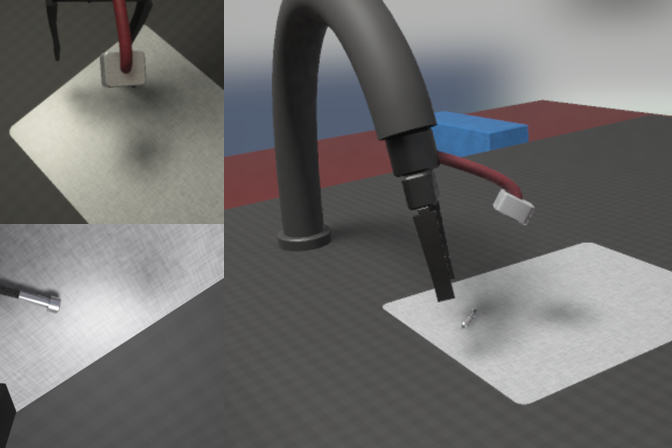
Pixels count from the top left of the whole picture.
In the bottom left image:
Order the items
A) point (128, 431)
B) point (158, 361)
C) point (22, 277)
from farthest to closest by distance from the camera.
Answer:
point (128, 431)
point (158, 361)
point (22, 277)

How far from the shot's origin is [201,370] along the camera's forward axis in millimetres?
198

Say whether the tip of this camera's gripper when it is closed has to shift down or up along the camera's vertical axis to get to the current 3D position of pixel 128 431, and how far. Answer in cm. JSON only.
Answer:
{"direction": "down", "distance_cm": 5.4}

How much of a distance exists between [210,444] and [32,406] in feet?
0.57

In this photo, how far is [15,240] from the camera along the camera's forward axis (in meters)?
0.13

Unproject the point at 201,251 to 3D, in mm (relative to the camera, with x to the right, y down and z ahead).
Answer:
(52, -49, 150)

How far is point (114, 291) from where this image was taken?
0.15 meters

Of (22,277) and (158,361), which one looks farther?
(158,361)

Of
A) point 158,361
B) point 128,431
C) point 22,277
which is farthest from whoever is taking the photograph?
point 128,431

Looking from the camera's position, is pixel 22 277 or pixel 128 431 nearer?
pixel 22 277

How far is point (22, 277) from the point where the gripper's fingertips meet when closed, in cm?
8.5

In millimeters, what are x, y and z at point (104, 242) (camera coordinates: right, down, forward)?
(-4, -50, 136)

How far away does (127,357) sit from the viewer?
0.18m

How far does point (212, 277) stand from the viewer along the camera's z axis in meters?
0.16

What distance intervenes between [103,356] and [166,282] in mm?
62

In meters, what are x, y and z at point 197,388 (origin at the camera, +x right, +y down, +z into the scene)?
(0.068, 0.042, 0.206)

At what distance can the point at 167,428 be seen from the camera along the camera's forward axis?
0.22 meters

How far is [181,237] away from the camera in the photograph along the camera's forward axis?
0.14 meters

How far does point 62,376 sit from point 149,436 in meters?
0.10

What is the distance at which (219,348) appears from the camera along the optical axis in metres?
0.19

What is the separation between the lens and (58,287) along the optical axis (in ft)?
0.47

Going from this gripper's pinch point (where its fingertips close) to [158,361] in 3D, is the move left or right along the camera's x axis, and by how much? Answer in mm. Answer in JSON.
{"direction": "right", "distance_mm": 27}

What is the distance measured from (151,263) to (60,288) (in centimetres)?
5.4

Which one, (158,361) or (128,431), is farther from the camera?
(128,431)

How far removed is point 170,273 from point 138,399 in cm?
9.9

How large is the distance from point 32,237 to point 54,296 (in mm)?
32
